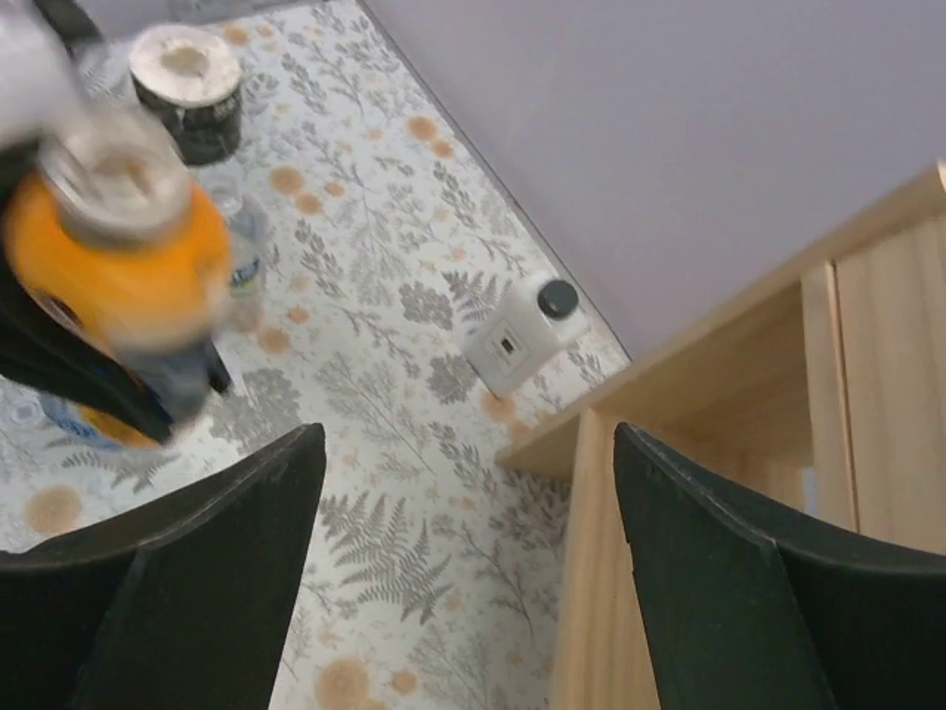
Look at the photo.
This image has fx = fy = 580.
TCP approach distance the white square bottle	284 millimeters
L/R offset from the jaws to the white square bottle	57 millimeters to the right
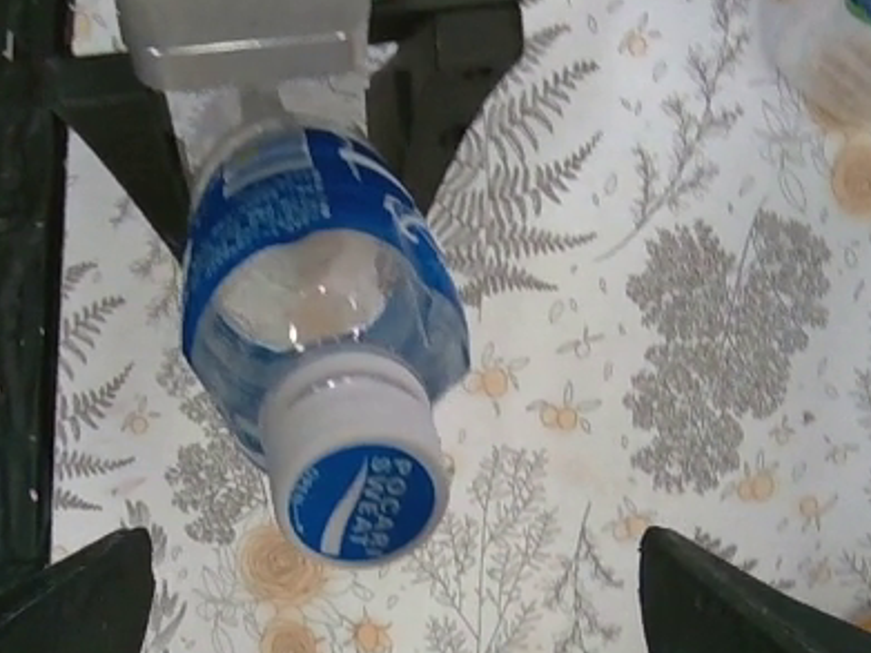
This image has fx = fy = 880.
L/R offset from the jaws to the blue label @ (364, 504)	5 millimeters to the left
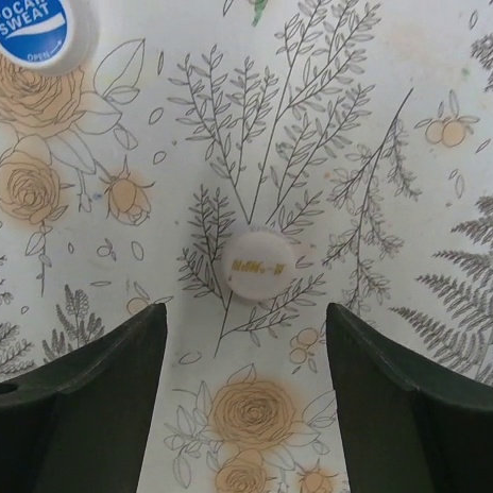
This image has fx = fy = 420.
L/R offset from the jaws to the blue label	70 millimeters to the left
